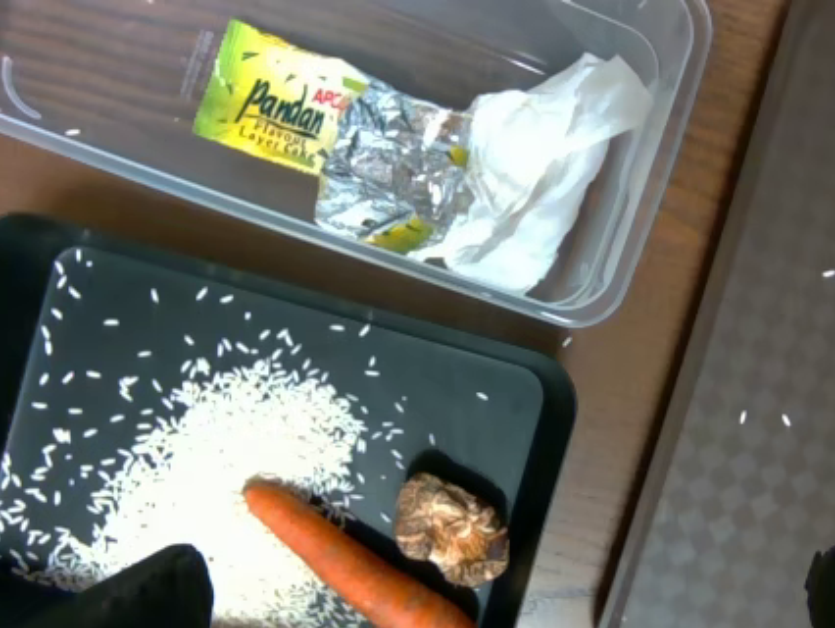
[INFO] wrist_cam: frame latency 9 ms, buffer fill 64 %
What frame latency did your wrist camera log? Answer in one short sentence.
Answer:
The logged frame latency was 9 ms.
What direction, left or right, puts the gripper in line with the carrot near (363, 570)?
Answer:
Left
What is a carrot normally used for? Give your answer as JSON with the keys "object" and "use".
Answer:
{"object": "carrot", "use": "eating, raw or cooked"}
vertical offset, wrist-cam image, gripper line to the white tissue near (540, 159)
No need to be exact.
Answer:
25 millimeters up
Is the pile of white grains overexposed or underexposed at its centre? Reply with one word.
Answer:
Overexposed
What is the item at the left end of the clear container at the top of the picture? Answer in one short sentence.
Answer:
It is a yellow-green Pandan layer cake wrapper.
